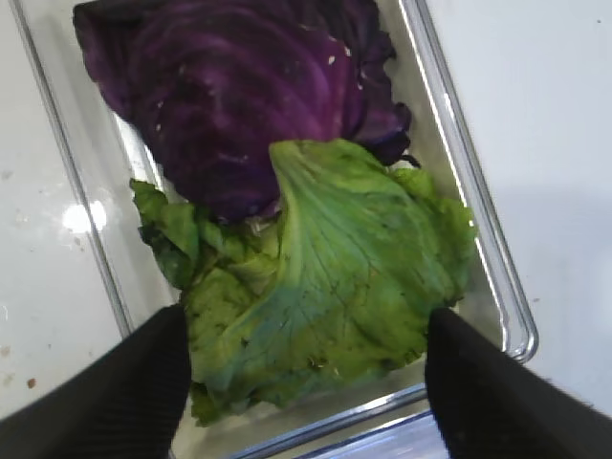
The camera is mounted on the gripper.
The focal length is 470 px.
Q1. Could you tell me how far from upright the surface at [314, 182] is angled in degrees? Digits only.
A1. 64

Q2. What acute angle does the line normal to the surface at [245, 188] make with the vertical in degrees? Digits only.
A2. 21

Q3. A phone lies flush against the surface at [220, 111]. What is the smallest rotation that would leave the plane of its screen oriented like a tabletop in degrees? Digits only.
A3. 5

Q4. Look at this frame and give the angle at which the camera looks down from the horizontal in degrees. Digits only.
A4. 85

